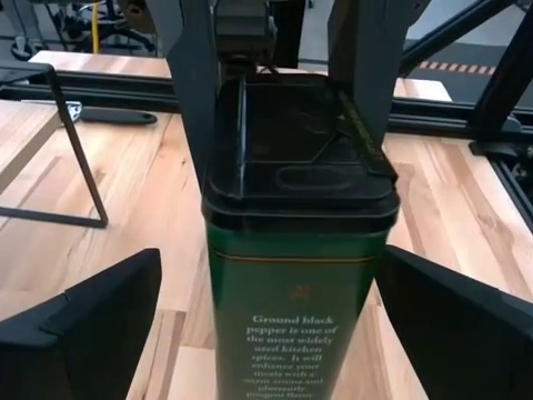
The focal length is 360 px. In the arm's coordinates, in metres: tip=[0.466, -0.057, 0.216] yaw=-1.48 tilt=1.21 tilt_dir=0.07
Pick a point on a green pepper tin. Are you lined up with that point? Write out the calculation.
Green pepper tin: at (295, 256)
Spot straight below the gripper: (270, 266)
Gap right in the image: about -0.002 m
Gap up in the image: about -0.033 m, ignoring height (the point only appears above the landing spot because of the viewpoint)
Image right, in the arm's axes = (cos(yaw), sin(yaw)) = (cos(-1.48), sin(-1.48)) = (0.091, -0.996)
Image up, in the arm's axes = (-sin(yaw), cos(yaw)) = (0.996, 0.091)
Move = gap right * image right + gap up * image up = -0.002 * (0.091, -0.996) + (-0.033) * (0.996, 0.091) = (-0.033, -0.001) m
Goal = tip + move = (0.466, -0.057) + (-0.033, -0.001) = (0.433, -0.058) m
Distance to move = sqrt((-0.033)^2 + (-0.001)^2) = 0.033 m
Lined up (within 0.02 m)? 0.033 >= 0.02, so no
